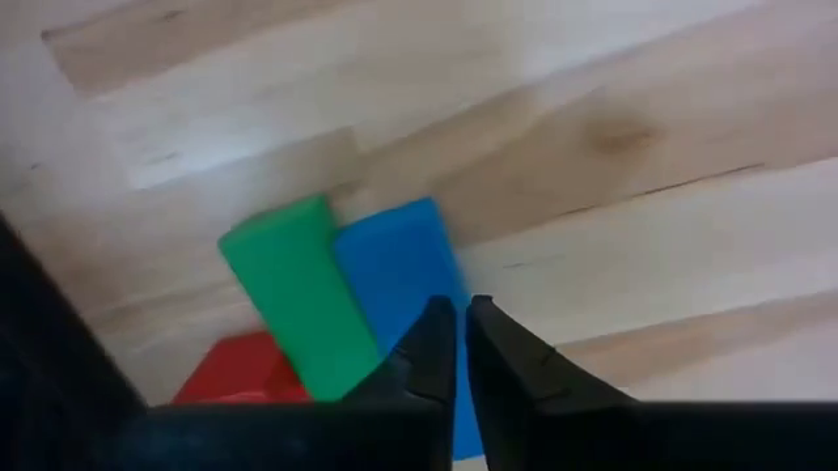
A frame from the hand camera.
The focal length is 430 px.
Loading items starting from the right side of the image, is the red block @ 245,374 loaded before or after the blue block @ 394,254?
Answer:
after
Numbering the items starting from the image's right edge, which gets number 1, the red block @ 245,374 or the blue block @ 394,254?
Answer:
the blue block
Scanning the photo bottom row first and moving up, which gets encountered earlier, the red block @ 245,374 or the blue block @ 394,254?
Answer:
the red block
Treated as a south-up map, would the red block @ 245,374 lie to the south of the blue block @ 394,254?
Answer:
no
